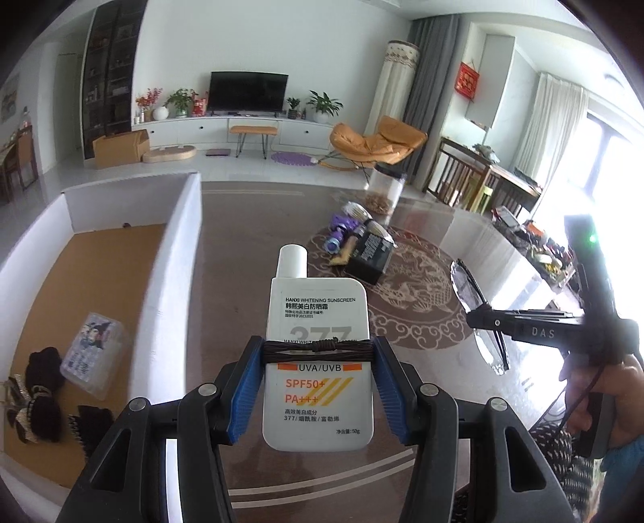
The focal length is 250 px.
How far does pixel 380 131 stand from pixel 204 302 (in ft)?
8.667

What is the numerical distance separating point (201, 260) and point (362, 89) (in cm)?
311.6

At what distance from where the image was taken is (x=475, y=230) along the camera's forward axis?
27.45 inches

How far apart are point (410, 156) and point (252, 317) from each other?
280.9 centimetres

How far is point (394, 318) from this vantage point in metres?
0.340

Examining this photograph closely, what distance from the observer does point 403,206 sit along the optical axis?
0.665m

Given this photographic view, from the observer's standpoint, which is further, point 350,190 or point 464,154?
point 464,154

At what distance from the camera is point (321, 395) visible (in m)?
0.097

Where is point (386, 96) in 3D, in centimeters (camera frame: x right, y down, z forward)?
(83.0, -213.9, 224.1)

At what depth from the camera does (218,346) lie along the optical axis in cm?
25.7

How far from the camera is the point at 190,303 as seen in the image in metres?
0.291

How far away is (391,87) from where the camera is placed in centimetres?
213.3

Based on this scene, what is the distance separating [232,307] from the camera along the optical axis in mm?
301

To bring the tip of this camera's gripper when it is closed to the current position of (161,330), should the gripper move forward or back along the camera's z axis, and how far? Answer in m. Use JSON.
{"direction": "forward", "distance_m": 0.031}

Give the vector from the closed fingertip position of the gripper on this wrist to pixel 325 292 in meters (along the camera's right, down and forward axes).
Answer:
(0.005, -0.028, -0.010)

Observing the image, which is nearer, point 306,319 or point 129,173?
point 306,319

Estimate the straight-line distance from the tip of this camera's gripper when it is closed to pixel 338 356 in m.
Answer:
0.029

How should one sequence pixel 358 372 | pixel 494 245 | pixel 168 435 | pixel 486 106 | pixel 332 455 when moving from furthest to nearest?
pixel 486 106 → pixel 494 245 → pixel 332 455 → pixel 358 372 → pixel 168 435

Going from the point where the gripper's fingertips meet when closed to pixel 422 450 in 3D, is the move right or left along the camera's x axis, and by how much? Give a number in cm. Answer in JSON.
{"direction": "right", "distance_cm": 3.0}

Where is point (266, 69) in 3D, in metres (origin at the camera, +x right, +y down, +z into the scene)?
(-0.546, -2.338, 1.984)

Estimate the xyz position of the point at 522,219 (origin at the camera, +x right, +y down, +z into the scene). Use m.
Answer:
(2.771, -0.803, 2.391)

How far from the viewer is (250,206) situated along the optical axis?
50.0cm

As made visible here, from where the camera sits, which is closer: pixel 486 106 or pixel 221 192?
pixel 221 192

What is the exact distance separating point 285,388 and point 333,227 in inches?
15.67

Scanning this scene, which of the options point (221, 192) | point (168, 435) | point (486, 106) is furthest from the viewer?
point (486, 106)

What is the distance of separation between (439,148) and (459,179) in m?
0.421

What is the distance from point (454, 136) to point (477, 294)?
9.325 feet
